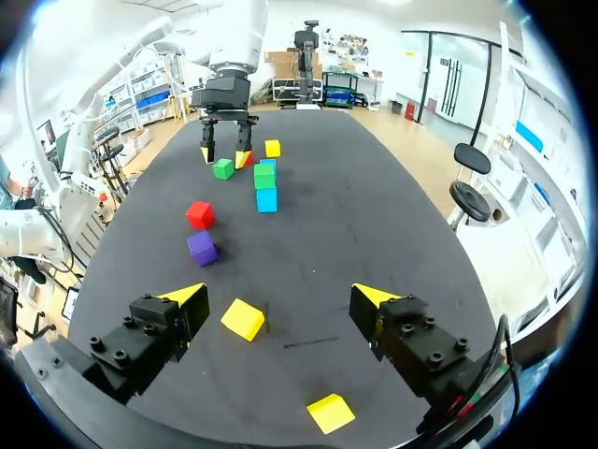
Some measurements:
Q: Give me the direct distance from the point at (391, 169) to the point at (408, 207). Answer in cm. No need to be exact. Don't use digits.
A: thirteen centimetres
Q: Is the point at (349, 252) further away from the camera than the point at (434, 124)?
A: no
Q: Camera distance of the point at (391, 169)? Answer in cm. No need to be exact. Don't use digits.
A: forty centimetres
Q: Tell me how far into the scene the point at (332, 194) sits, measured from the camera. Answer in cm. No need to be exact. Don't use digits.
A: thirty-four centimetres
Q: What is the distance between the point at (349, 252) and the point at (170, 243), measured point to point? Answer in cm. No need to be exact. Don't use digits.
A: twenty-six centimetres
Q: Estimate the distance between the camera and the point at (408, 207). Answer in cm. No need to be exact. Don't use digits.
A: thirty-two centimetres
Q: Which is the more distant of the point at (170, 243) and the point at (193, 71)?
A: the point at (193, 71)
